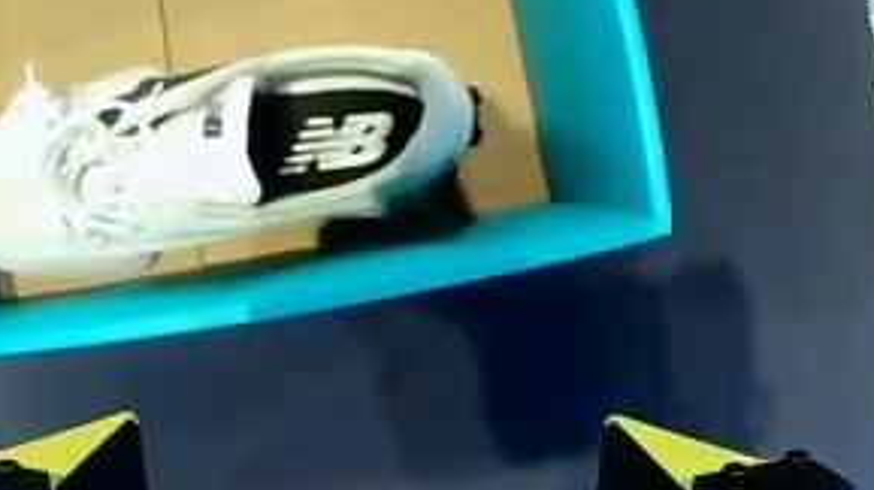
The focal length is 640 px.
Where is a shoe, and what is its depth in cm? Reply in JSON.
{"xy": [113, 170], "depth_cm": 27.1}
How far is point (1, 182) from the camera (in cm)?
27.4
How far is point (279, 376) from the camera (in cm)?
37.2
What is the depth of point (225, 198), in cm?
25.3
